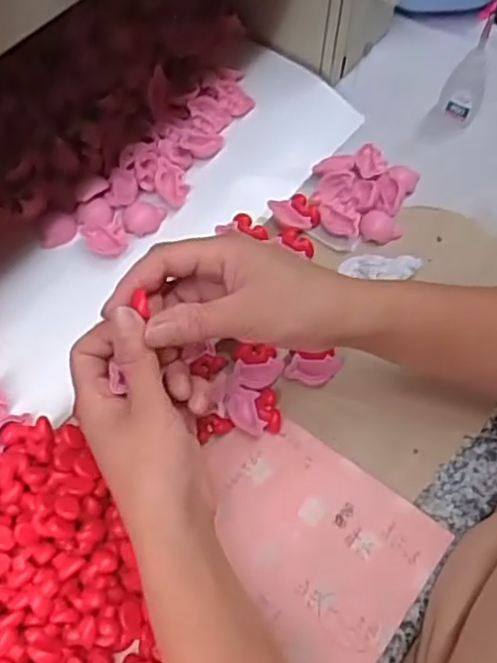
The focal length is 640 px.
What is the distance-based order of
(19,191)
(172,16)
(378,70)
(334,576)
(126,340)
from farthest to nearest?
(378,70) → (172,16) → (19,191) → (334,576) → (126,340)

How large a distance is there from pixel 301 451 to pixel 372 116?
1.010 ft

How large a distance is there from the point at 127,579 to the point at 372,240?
0.31 m

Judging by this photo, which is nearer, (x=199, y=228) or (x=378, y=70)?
(x=199, y=228)

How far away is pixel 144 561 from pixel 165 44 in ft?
1.39

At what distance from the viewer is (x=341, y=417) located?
0.44 m

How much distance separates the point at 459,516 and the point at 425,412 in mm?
74

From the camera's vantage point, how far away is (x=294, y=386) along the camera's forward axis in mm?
442

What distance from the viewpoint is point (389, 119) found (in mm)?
573

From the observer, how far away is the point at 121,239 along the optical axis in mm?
483

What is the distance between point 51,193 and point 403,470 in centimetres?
33.2

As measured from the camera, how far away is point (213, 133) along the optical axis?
21.06 inches

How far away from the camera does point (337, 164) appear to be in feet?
1.74

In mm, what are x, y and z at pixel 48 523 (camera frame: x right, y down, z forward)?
(-115, 110, 361)

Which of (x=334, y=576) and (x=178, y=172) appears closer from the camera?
(x=334, y=576)

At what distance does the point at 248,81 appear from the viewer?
0.56 meters

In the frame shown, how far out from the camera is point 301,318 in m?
0.35

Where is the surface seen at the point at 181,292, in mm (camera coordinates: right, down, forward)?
(-40, -23, 390)

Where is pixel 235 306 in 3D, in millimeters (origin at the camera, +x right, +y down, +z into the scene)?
(-7, -13, 351)

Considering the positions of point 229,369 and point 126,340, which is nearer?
point 126,340

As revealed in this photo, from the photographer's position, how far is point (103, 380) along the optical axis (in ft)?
1.16

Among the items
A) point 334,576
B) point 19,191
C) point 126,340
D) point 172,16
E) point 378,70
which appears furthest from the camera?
point 378,70

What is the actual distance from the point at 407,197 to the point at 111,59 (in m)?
0.26
